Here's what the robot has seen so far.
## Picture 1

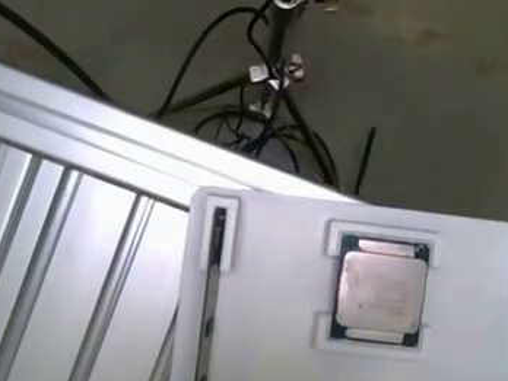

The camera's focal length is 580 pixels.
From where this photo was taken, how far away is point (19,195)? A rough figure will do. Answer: 0.30 meters.
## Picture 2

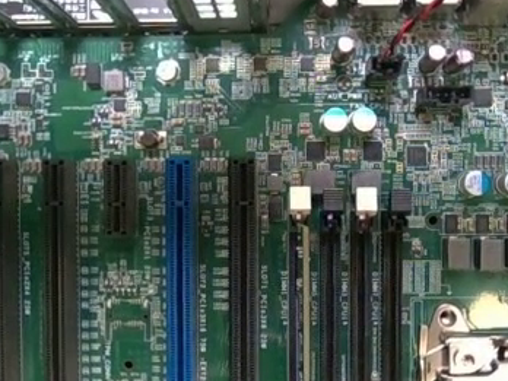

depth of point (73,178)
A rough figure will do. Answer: 0.20 meters.
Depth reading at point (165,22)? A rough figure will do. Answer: 0.19 meters.
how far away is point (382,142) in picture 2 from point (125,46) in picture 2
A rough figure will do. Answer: 0.09 meters.
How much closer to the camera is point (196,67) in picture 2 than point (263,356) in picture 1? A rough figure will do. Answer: 0.09 meters.
